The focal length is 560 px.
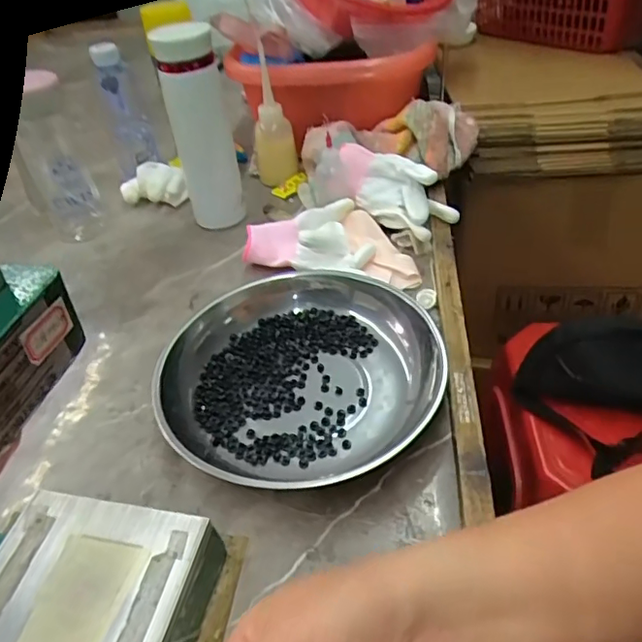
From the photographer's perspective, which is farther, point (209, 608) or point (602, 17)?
point (602, 17)

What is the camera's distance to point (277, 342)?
512 mm

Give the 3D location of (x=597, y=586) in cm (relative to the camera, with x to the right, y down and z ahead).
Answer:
(12.4, 11.9, 25.0)

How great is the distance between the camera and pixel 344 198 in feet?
2.055

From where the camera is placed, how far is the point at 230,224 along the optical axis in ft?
2.259

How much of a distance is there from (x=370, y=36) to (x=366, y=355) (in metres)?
0.429

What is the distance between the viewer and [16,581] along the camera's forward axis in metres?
0.321

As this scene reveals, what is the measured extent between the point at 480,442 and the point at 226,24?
60.1 centimetres

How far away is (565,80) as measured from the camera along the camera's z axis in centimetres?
70.0

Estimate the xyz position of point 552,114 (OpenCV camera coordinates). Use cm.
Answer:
(27.2, -24.2, 65.9)

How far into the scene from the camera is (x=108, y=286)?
617mm

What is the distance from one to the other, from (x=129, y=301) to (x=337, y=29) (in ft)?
1.372

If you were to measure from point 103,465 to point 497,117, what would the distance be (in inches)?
22.15

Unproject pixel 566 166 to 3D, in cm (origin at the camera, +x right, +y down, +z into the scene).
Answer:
(28.8, -18.1, 65.6)

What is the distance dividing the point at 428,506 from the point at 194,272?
0.359 meters

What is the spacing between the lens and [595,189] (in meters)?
0.686

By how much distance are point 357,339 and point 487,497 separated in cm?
19.2

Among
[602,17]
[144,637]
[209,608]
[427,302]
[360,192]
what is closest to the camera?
[144,637]

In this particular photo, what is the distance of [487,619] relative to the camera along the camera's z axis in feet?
0.787

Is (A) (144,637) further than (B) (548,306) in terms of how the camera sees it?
No

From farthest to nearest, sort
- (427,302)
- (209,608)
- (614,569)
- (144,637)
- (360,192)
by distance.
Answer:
(360,192), (427,302), (209,608), (144,637), (614,569)

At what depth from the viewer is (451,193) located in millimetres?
712

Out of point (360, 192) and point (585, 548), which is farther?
point (360, 192)
